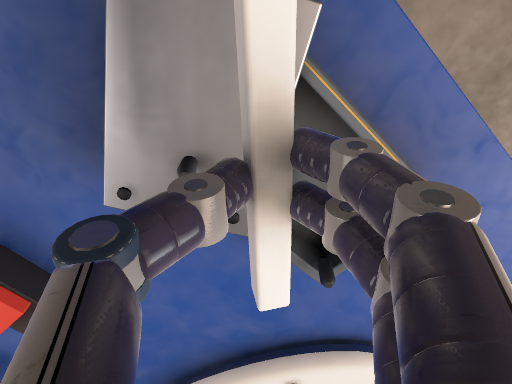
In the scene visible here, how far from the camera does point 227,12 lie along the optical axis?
174 mm

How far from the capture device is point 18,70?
0.238 meters

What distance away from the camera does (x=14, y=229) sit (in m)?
0.318

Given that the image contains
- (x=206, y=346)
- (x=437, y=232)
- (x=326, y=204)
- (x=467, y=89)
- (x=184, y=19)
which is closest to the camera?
(x=437, y=232)

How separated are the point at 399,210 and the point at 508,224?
11.89 inches

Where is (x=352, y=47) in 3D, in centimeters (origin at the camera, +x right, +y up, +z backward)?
(6.6, 9.9, -22.5)

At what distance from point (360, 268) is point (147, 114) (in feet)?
0.533

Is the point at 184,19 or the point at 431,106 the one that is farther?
the point at 431,106

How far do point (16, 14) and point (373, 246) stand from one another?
0.266 meters

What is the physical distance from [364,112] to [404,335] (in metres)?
0.221

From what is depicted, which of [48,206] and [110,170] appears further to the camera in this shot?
[48,206]

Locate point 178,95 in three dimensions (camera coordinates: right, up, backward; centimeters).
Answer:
(-4.7, 5.8, -19.8)

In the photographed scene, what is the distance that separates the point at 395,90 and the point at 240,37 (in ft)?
0.579

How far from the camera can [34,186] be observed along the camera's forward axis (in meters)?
0.291

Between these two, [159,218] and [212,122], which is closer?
[159,218]

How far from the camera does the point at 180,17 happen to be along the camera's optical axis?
176 millimetres

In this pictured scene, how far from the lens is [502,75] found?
3.126ft

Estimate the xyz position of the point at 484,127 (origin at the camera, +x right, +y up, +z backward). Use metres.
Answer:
(0.176, 0.050, -0.252)

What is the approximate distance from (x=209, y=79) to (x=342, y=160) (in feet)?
0.398

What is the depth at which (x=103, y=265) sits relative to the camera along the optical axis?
7.4 centimetres

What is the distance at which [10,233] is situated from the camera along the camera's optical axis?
0.321 meters

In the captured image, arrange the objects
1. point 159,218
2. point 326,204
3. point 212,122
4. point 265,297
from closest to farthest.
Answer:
point 159,218, point 326,204, point 265,297, point 212,122

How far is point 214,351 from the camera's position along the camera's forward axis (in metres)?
0.417
